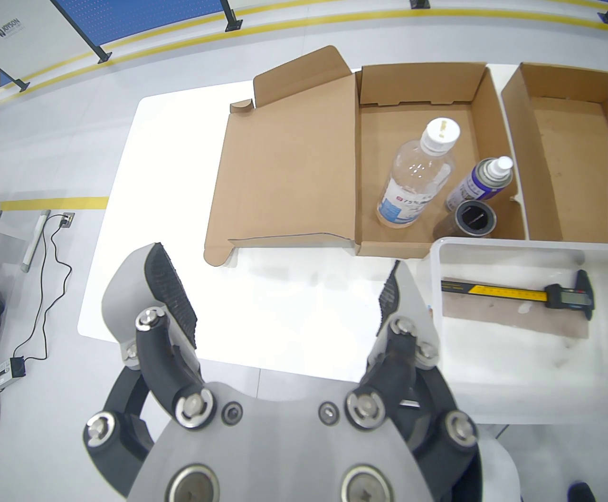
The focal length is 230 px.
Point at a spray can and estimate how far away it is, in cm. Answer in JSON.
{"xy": [490, 175], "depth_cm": 26.4}
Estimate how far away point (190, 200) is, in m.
0.47
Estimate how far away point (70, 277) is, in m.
1.43
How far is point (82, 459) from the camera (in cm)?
110.1
